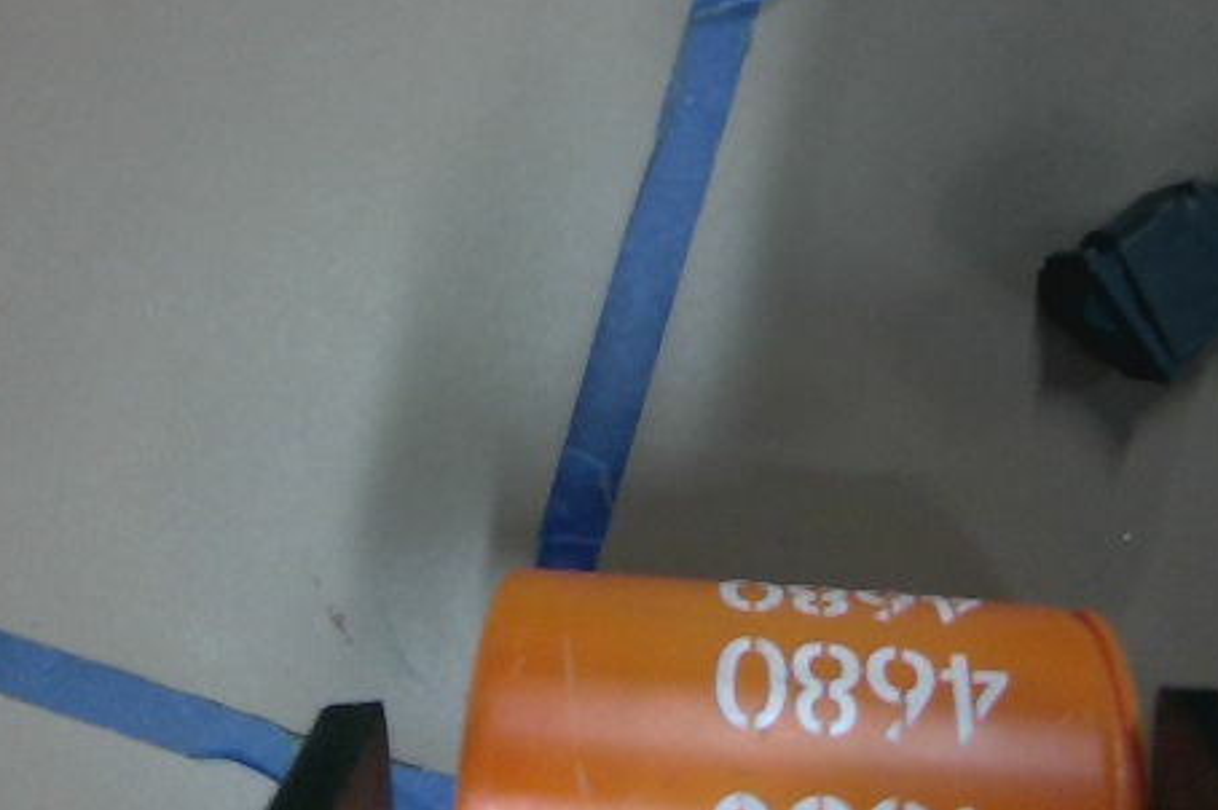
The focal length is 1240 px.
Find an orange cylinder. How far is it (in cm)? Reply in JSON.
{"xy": [698, 749], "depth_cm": 14.0}
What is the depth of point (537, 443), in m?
0.189
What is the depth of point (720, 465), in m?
0.187
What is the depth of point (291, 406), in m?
0.192
